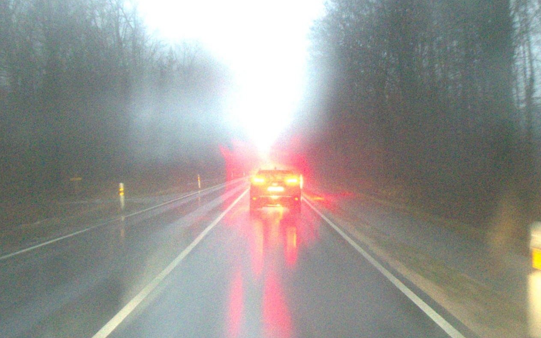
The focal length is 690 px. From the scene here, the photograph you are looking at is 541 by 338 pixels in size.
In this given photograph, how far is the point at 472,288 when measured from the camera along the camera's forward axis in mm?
9531

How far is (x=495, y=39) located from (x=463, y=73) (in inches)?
266

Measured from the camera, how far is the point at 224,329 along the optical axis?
672 cm

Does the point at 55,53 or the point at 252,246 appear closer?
the point at 252,246

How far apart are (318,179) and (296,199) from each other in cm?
95

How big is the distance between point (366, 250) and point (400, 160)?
33.0 metres

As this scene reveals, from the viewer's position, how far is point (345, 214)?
78.9ft

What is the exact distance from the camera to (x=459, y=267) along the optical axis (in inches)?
455

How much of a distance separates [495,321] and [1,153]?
33.8 m

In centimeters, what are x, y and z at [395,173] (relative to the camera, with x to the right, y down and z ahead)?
(836, 32, 4615)

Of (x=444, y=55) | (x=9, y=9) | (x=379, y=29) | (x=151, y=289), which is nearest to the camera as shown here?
(x=151, y=289)

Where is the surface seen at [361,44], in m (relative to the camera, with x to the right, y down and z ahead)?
(2.91, -3.81, 22.19)

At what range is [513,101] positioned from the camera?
899 inches

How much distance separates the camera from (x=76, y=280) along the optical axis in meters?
9.57

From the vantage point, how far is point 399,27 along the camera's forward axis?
879 inches

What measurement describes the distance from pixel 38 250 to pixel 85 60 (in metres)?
22.8

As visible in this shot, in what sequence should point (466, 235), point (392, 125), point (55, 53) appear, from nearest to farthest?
point (466, 235)
point (55, 53)
point (392, 125)

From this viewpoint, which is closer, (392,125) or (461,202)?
(461,202)

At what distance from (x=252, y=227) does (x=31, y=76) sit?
68.1ft

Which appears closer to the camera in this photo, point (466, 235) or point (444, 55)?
point (466, 235)

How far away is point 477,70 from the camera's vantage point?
2362 cm

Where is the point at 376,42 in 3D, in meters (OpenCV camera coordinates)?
(3.38, -3.87, 22.09)

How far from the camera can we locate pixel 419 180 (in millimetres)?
37986
